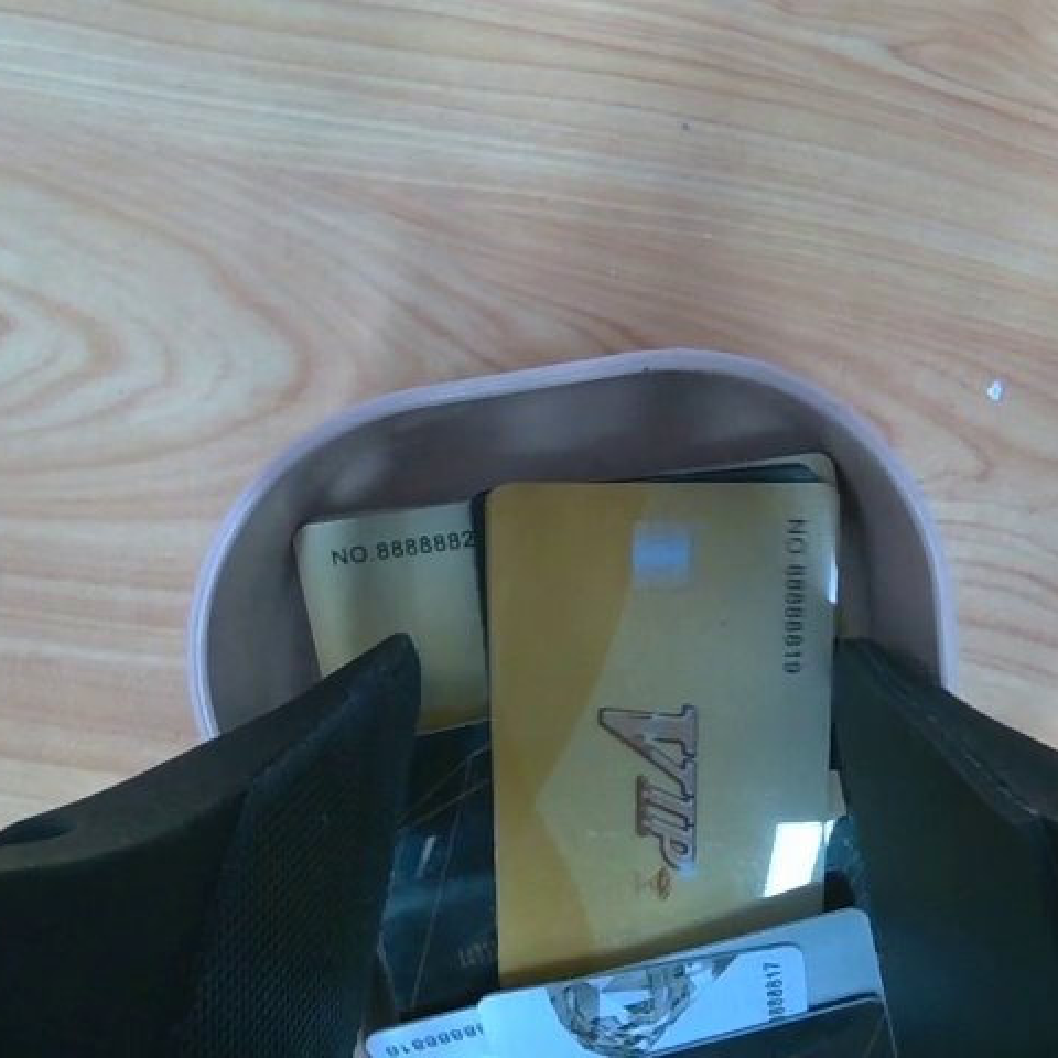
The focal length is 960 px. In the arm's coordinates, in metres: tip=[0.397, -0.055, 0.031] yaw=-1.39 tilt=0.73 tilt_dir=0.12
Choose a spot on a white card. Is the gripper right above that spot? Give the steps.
White card: at (653, 1008)
Spot straight below the gripper: (636, 657)
Gap right in the image ≈ 0.003 m
Gap up in the image ≈ -0.056 m
Image right, in the arm's axes = (cos(yaw), sin(yaw)) = (cos(-1.39), sin(-1.39)) = (0.180, -0.984)
Image up, in the arm's axes = (-sin(yaw), cos(yaw)) = (0.984, 0.180)
Move = gap right · image right + gap up · image up = 0.003 · (0.180, -0.984) + (-0.056) · (0.984, 0.180) = (-0.055, -0.013) m
Target = tip + move = (0.397, -0.055) + (-0.055, -0.013) = (0.342, -0.068) m
Distance to move = √((-0.055)² + (-0.013)²) = 0.057 m
Lined up (within 0.02 m)? 0.057 ≥ 0.02, so no
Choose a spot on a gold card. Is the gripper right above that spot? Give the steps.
Gold card: at (660, 583)
Spot straight below the gripper: (636, 657)
Gap right in the image ≈ 0.003 m
Gap up in the image ≈ 0.014 m
Image right, in the arm's axes = (cos(yaw), sin(yaw)) = (cos(-1.39), sin(-1.39)) = (0.180, -0.984)
Image up, in the arm's axes = (-sin(yaw), cos(yaw)) = (0.984, 0.180)
Move = gap right · image right + gap up · image up = 0.003 · (0.180, -0.984) + 0.014 · (0.984, 0.180) = (0.014, 0.000) m
Target = tip + move = (0.397, -0.055) + (0.014, 0.000) = (0.411, -0.055) m
Distance to move = √(0.014² + 0.000²) = 0.014 m
Lined up (within 0.02 m)? 0.014 < 0.02, so yes
